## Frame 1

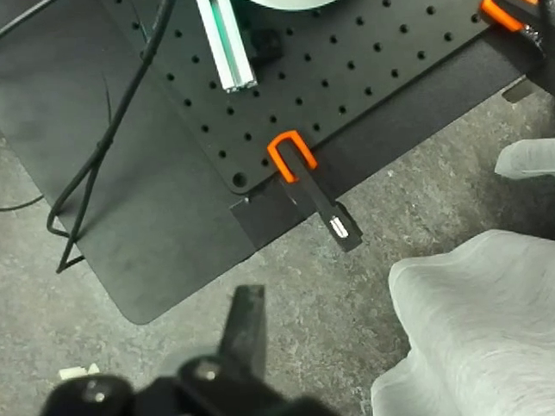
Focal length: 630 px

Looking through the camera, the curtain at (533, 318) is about 87 centimeters away.
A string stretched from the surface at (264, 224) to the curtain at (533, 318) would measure 52 centimeters.
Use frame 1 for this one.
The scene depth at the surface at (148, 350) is 166 centimeters.
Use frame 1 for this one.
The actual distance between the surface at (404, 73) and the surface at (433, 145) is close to 105 centimeters.
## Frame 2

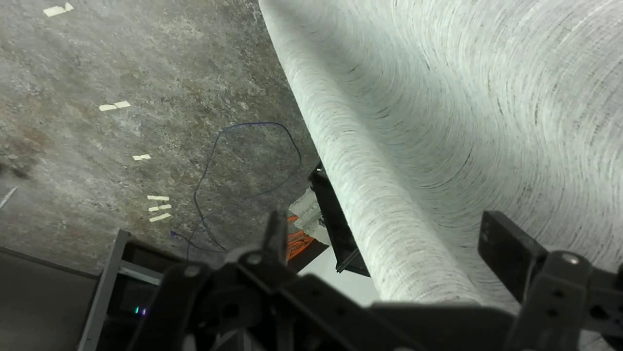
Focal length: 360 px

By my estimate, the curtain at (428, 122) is 41 centimeters from the camera.
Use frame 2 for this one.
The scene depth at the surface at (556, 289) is 9 centimeters.
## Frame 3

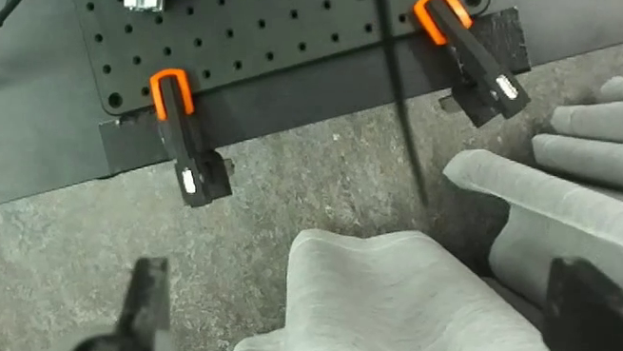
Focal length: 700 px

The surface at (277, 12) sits 55 centimeters from the camera.
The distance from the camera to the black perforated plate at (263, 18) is 55 centimeters.
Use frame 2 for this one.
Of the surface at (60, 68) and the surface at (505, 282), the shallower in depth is the surface at (505, 282).
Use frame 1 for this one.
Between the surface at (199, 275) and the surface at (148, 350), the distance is 118 centimeters.
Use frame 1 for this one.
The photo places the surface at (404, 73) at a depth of 52 centimeters.
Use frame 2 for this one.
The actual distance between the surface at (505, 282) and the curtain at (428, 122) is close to 30 centimeters.
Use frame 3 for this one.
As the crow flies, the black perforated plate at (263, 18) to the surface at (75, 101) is 17 centimeters.
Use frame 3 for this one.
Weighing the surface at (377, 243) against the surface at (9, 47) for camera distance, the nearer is the surface at (9, 47).
